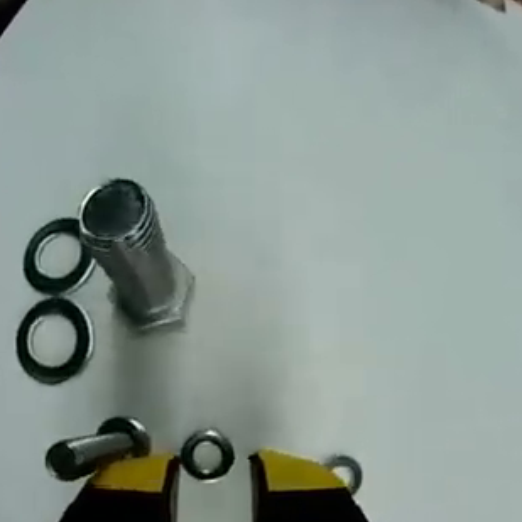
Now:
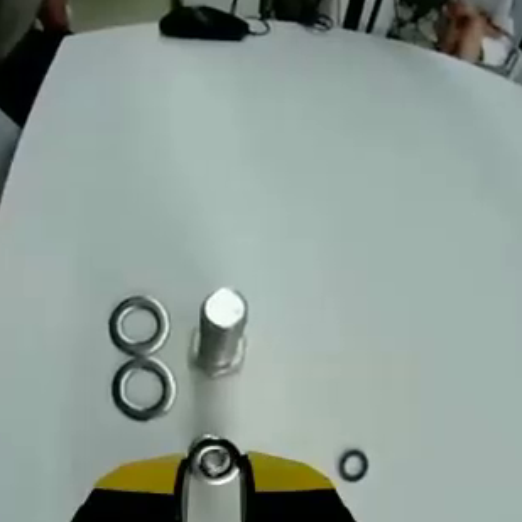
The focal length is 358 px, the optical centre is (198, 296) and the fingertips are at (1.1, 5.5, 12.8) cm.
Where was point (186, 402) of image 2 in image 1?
[106, 362]
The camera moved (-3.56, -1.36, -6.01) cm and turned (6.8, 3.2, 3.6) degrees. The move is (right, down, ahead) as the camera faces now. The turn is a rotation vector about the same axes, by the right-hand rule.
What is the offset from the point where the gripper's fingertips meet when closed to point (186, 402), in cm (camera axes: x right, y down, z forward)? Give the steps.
Match in image 1: (106, 362)
Lens distortion: small
Without the rotation = (106, 362) rotated by (-6.8, -3.2, -3.6) degrees = (87, 415)
Shift in x = 87 − 186 = -99 px
Pixels from centre = 87 − 198 = -111 px
Depth = (focal length × move right − pixels from centre × move ahead) / shift = (358 × (-3.56) − (-111) × (-6.01)) / (-99) = (-1274.48 − 667.11) / (-99) = -1941.59 / (-99) = 19.6 cm
Right of the camera ≈ -0.7 cm
Down from the camera ≈ 6.0 cm
Offset = (right, down, depth) − fingertips = (-0.7, 6.0, 19.6) − (1.1, 5.5, 12.8) = (-1.8, 0.5, 6.8) cm
Between the fingers? no
